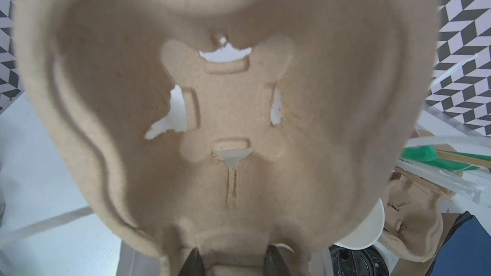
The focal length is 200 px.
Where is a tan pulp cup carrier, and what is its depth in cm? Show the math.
Position in the image: (115, 25)
Opposite edges: (53, 139), (406, 139)
Span in pixels = 406 - 53 = 353 px
Actual span ≈ 10.6 cm
Distance = focal length * actual span / span in pixels = 200 * 10.6 / 353 = 6.0 cm
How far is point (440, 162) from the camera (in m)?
0.220
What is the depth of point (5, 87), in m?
0.436
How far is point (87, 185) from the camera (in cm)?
6.8
